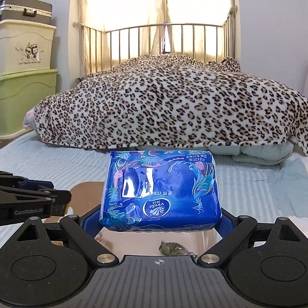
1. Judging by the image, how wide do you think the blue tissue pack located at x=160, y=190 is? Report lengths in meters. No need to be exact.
0.08 meters
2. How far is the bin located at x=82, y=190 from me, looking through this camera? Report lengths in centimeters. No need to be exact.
39 centimeters
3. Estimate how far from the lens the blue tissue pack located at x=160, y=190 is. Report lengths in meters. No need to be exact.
0.12 meters
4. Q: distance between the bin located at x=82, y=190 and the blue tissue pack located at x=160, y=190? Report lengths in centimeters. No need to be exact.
34 centimeters
